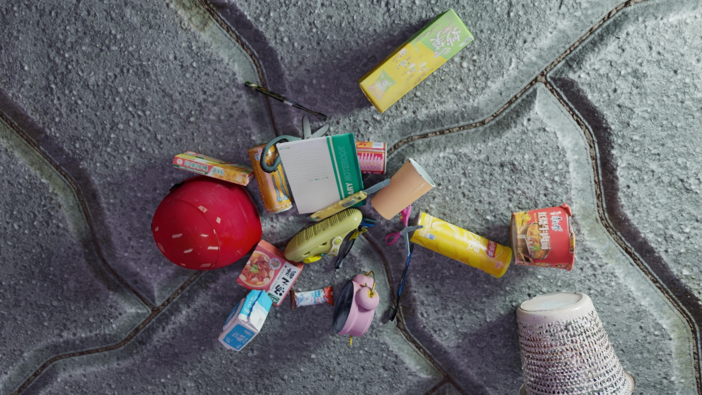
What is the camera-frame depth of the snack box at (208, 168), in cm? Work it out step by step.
Edges: (174, 157), (253, 177)
True size across the view ~ 17.2 cm
Size in the image = sqrt((253 - 174)**2 + (177 - 157)**2) = 81 px
Focal length ~ 500 px
Distance = focal length * true size / size in the image = 500 * 17.2 / 81 = 106.2 cm
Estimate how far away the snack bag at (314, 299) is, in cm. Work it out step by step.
Edges: (290, 299), (332, 295)
True size across the view ~ 9.7 cm
Size in the image = sqrt((332 - 290)**2 + (299 - 295)**2) = 42 px
Distance = focal length * true size / size in the image = 500 * 9.7 / 42 = 115.5 cm
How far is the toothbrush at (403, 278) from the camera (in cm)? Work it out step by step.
Edges: (414, 245), (391, 321)
True size across the view ~ 17.8 cm
Size in the image = sqrt((414 - 391)**2 + (321 - 245)**2) = 79 px
Distance = focal length * true size / size in the image = 500 * 17.8 / 79 = 112.7 cm
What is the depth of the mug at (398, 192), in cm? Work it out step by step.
Edges: (376, 211), (424, 169)
True size across the view ~ 13.3 cm
Size in the image = sqrt((424 - 376)**2 + (211 - 169)**2) = 64 px
Distance = focal length * true size / size in the image = 500 * 13.3 / 64 = 103.9 cm
